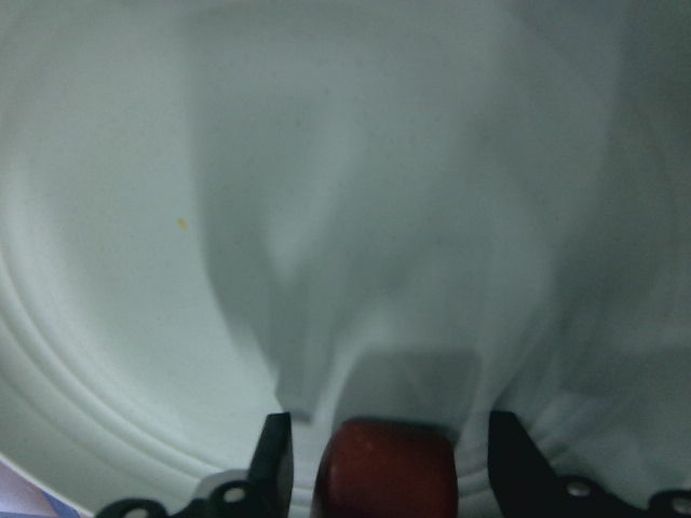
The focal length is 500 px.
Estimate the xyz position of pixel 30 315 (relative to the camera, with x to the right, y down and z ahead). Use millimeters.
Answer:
(-86, 15, 136)

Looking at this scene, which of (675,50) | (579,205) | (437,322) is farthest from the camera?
(437,322)

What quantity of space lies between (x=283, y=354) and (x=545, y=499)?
7.4 cm

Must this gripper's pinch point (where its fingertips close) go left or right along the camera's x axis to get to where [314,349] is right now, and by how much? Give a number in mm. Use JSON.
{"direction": "left", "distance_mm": 22}

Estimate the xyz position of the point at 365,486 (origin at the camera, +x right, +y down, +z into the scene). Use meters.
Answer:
(0.004, 0.055, 0.121)

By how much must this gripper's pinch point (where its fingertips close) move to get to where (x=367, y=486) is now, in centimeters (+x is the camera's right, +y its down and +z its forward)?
(-0.8, -0.3, -3.9)

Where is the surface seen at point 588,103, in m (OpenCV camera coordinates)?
(0.044, -0.029, 0.092)

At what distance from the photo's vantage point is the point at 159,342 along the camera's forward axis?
14.3cm

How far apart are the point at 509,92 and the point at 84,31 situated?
0.266ft

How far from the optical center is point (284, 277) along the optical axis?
125mm

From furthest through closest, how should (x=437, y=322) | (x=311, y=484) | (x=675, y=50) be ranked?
(x=311, y=484) → (x=437, y=322) → (x=675, y=50)

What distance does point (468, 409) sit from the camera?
0.145 m

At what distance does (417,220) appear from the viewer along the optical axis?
11.3 centimetres

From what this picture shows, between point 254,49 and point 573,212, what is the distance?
0.073 metres

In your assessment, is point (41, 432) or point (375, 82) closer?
point (375, 82)

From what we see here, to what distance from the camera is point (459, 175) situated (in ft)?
0.347

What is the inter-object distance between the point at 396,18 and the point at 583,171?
4.7 cm

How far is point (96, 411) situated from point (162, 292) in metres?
0.052

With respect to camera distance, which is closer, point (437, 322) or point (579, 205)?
point (579, 205)

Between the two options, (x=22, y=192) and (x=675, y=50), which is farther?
(x=22, y=192)

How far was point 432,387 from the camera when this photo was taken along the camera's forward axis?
0.465 ft

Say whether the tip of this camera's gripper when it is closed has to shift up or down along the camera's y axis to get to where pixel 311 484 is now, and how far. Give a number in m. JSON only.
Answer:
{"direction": "down", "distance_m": 0.019}

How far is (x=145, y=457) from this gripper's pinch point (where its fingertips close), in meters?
0.078

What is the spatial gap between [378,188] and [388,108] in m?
0.017

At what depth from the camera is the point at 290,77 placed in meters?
0.098

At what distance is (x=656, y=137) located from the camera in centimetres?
9.2

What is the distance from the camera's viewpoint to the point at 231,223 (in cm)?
11.8
